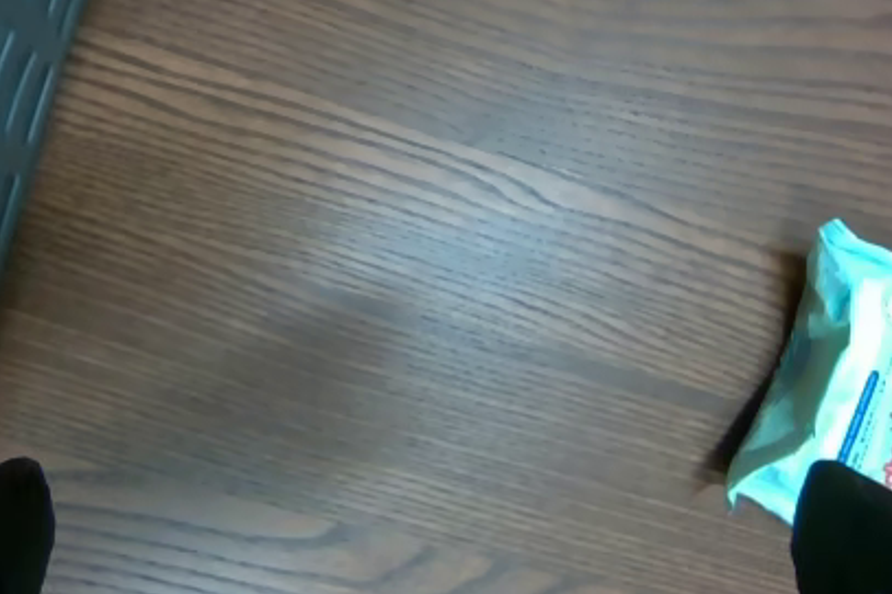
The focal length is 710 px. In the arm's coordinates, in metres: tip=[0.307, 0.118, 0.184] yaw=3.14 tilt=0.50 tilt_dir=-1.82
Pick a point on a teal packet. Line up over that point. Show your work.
Teal packet: at (886, 312)
Where the gripper would land: (344, 345)
Offset right in the picture ≈ 0.214 m
Offset up in the picture ≈ 0.014 m
Picture right, in the arm's axes = (cos(yaw), sin(yaw)) = (cos(3.14), sin(3.14)) = (-1.000, 0.002)
Picture up, in the arm's axes = (-sin(yaw), cos(yaw)) = (-0.002, -1.000)
Move = offset right · picture right + offset up · picture up = 0.214 · (-1.000, 0.002) + 0.014 · (-0.002, -1.000) = (-0.214, -0.014) m
Target = tip + move = (0.307, 0.118) + (-0.214, -0.014) = (0.093, 0.104) m
Length of the move = √((-0.214)² + (-0.014)²) = 0.214 m
Lined up before the move (within 0.02 m)? 0.214 ≥ 0.02, so no
